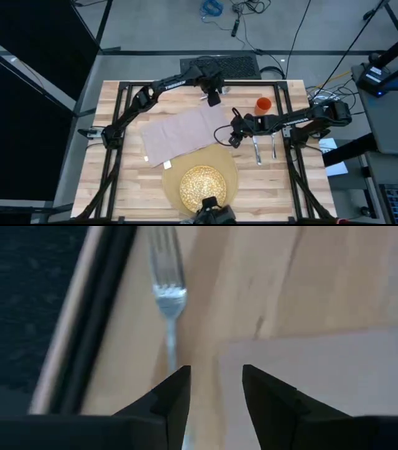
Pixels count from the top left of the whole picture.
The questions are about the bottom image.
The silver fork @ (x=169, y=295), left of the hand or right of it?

Left.

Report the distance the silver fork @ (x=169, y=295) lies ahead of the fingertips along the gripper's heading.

81 millimeters.

